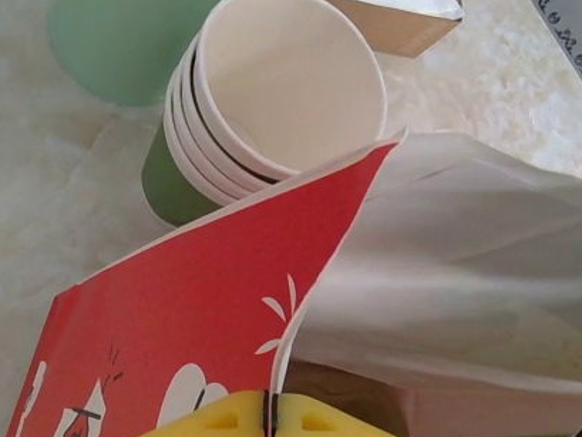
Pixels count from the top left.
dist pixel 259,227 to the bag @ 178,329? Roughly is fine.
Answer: The distance is about 0.04 meters.
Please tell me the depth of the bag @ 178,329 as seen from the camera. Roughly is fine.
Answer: The bag @ 178,329 sits about 0.14 meters away.
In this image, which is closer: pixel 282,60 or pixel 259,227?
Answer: Pixel 259,227 is closer to the camera.
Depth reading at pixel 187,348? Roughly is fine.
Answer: The camera is 0.13 meters from pixel 187,348.
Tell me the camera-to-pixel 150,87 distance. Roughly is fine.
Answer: I'd say 0.35 meters.
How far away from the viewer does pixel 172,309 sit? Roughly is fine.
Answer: Maybe 0.14 meters.
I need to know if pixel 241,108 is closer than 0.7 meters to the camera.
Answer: yes
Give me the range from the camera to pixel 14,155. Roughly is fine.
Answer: It's roughly 0.32 meters from the lens.
